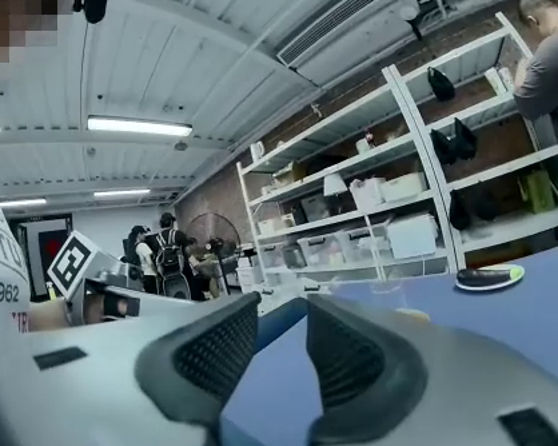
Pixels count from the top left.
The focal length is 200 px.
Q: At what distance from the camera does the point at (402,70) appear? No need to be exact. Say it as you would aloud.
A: five feet
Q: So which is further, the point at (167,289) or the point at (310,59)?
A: the point at (167,289)
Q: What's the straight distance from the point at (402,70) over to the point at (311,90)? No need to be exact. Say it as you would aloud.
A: four feet
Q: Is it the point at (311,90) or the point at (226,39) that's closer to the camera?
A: the point at (226,39)
